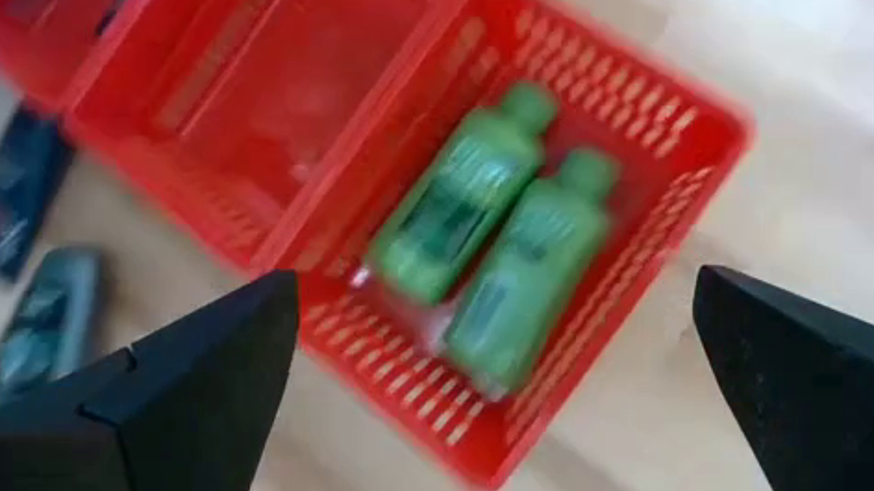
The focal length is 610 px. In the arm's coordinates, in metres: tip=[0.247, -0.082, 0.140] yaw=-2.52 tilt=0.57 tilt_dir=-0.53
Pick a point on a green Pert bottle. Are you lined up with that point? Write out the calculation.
Green Pert bottle: pixel (517, 295)
Where the gripper would land: (564, 300)
Offset right in the image ≈ -0.017 m
Offset up in the image ≈ 0.002 m
Image right, in the arm's axes = (cos(yaw), sin(yaw)) = (cos(-2.52), sin(-2.52)) = (-0.813, -0.582)
Image up, in the arm's axes = (-sin(yaw), cos(yaw)) = (0.582, -0.813)
Move = offset right · image right + offset up · image up = -0.017 · (-0.813, -0.582) + 0.002 · (0.582, -0.813) = (0.015, 0.008) m
New position = tip + move = (0.247, -0.082) + (0.015, 0.008) = (0.262, -0.074) m
Distance to move = √(0.015² + 0.008²) = 0.017 m
Lined up (within 0.02 m)? 0.017 < 0.02, so yes
